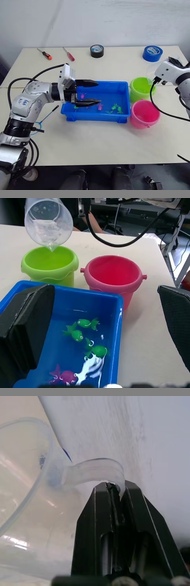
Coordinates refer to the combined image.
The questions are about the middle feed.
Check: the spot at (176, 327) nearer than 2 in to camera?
No.
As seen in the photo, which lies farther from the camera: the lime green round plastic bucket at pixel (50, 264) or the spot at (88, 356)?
lime green round plastic bucket at pixel (50, 264)
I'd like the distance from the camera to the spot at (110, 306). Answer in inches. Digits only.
11.2
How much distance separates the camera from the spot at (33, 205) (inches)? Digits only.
11.9
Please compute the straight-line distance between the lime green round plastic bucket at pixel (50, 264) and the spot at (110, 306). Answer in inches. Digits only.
7.7
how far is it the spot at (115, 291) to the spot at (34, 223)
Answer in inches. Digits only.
9.0
